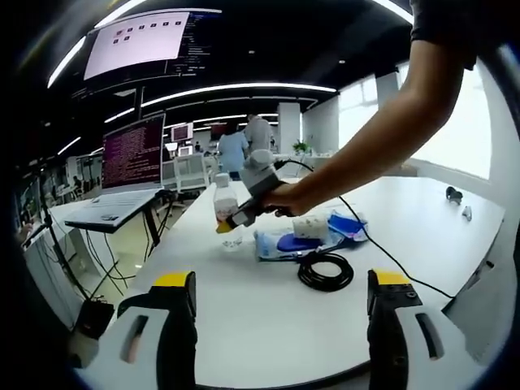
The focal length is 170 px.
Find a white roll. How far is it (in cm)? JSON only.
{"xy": [309, 227], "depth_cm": 40.8}
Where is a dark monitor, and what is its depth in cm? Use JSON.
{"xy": [132, 152], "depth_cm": 42.0}
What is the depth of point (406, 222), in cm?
50.6
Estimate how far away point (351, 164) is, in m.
0.24
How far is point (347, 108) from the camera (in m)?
3.78
